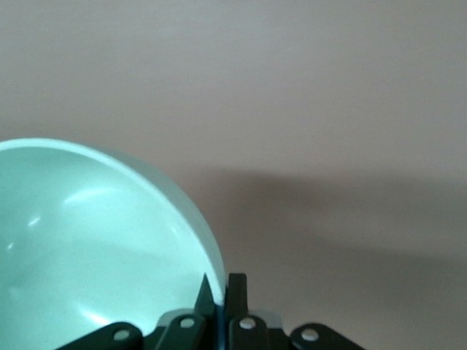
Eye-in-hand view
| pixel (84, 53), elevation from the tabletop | 0.0 centimetres |
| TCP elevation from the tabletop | 15.6 centimetres |
